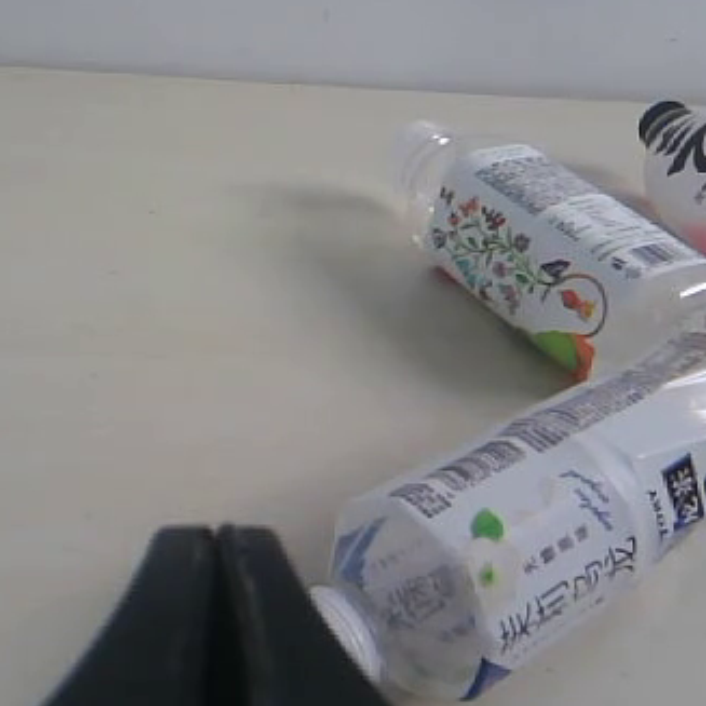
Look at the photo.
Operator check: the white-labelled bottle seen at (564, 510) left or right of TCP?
Right.

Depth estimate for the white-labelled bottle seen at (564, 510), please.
Roughly 30.8 centimetres.

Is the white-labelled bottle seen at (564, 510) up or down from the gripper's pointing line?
Down.

